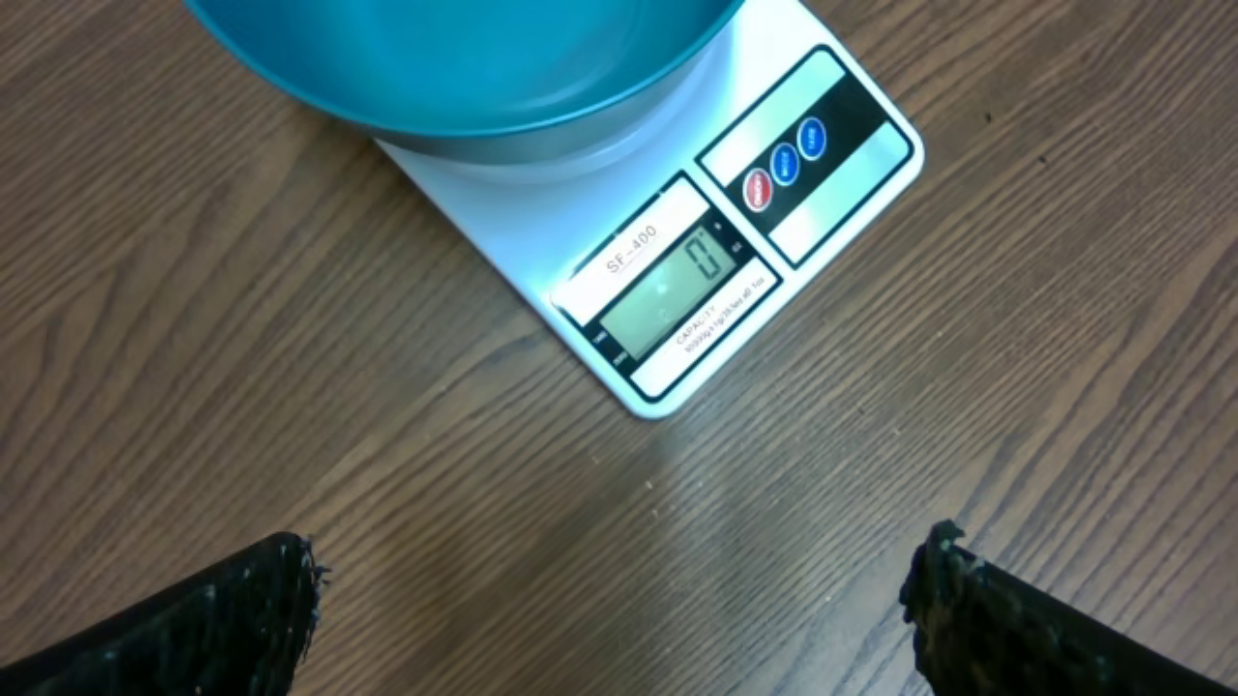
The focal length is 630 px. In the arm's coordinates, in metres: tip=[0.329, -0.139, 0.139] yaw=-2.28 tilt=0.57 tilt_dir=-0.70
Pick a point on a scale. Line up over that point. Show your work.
Scale: at (660, 234)
Spot straight below the gripper: (620, 482)
Error right in the image ≈ 0.013 m
Error up in the image ≈ 0.090 m
Image right, in the arm's axes = (cos(yaw), sin(yaw)) = (cos(-2.28), sin(-2.28)) = (-0.651, -0.759)
Image up, in the arm's axes = (-sin(yaw), cos(yaw)) = (0.759, -0.651)
Move = error right × image right + error up × image up = 0.013 × (-0.651, -0.759) + 0.090 × (0.759, -0.651) = (0.060, -0.068) m
Target = tip + move = (0.329, -0.139) + (0.060, -0.068) = (0.389, -0.207) m
Length of the move = √(0.060² + (-0.068)²) = 0.091 m
Already lined up (within 0.02 m)? 0.091 ≥ 0.02, so no
